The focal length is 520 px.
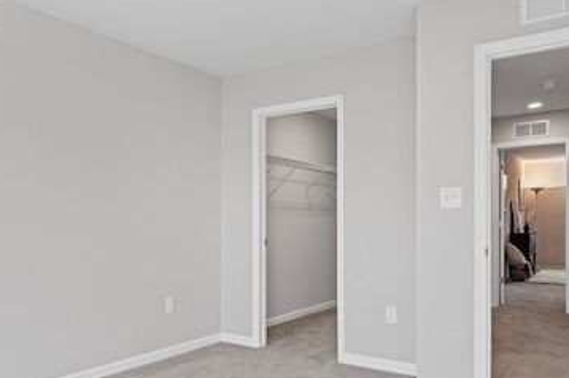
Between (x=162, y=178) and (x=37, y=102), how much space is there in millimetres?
1126

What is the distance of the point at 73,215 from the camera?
3.34 metres

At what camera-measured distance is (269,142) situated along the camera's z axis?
5239 mm

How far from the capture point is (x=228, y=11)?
10.8ft

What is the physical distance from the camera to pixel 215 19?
3.41 m

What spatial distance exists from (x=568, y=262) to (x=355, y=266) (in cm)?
351

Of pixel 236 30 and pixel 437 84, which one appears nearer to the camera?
pixel 437 84

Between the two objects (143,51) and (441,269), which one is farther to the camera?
(143,51)

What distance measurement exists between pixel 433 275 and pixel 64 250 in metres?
2.29

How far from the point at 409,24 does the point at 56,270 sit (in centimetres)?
276

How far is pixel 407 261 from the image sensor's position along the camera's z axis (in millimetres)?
3700

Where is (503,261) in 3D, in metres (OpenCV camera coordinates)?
(3.26, 1.10, 7.79)

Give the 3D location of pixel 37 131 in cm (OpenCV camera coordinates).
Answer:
(-151, -35, 316)

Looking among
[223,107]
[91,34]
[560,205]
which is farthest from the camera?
[560,205]

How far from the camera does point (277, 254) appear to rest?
5.33 m

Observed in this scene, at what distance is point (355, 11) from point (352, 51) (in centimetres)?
71

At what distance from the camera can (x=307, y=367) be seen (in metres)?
3.67

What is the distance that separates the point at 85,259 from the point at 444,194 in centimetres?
231

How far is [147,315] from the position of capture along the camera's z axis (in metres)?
3.81

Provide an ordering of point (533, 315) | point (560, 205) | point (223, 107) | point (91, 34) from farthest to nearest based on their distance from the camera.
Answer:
point (560, 205) > point (533, 315) > point (223, 107) > point (91, 34)

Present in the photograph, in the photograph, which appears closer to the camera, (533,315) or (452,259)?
(452,259)

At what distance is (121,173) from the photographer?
3.70 meters

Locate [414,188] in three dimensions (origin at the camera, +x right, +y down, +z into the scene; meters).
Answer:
(0.91, 0.00, 3.69)
